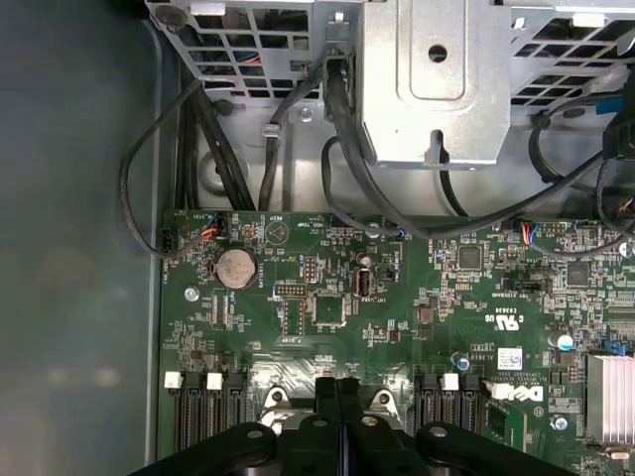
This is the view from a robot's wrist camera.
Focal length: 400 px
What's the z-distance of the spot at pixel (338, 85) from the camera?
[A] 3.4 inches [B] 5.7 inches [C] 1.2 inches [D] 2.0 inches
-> [B] 5.7 inches
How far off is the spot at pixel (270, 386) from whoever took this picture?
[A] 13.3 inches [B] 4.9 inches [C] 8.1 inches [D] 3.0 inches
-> [C] 8.1 inches
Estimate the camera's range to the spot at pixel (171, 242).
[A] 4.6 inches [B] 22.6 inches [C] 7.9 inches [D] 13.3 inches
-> [C] 7.9 inches
